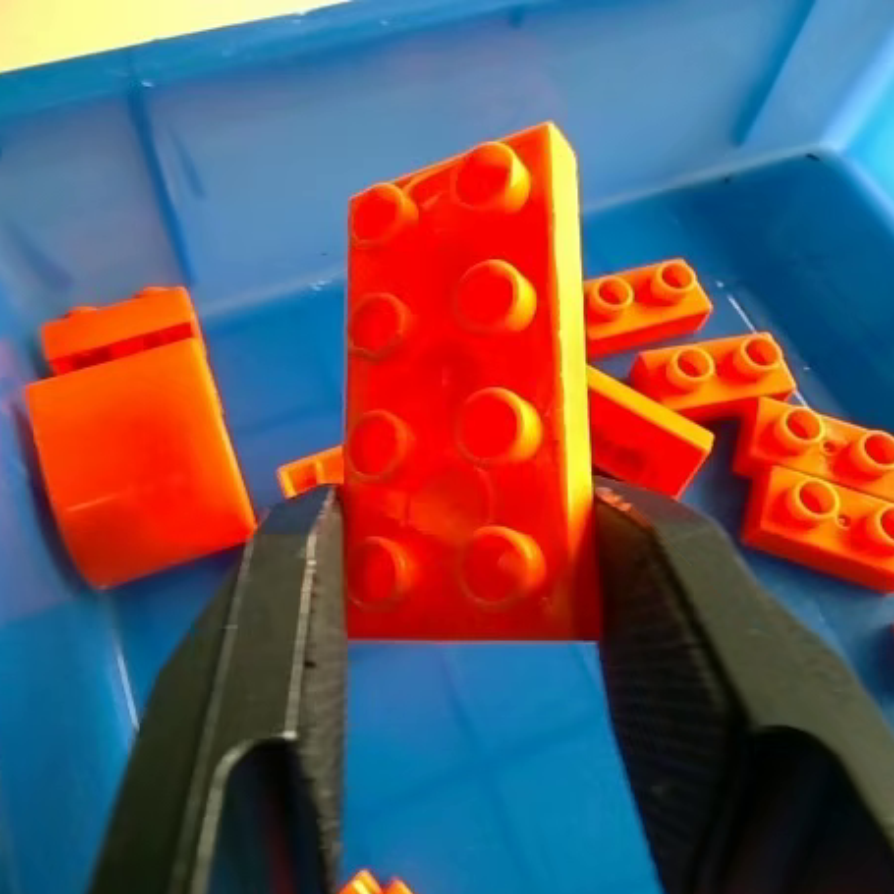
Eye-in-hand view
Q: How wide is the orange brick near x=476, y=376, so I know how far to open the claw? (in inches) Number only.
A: 1.1
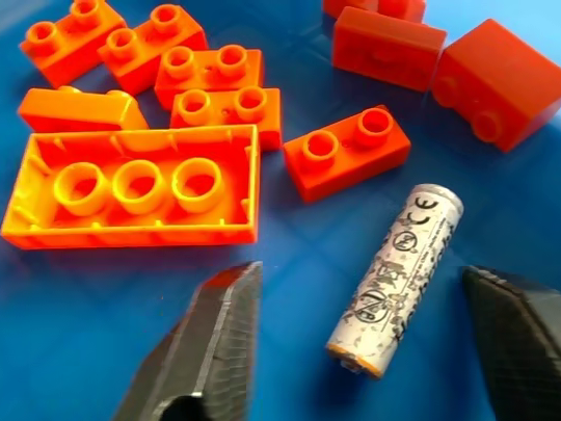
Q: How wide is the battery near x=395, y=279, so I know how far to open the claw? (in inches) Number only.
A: 0.5
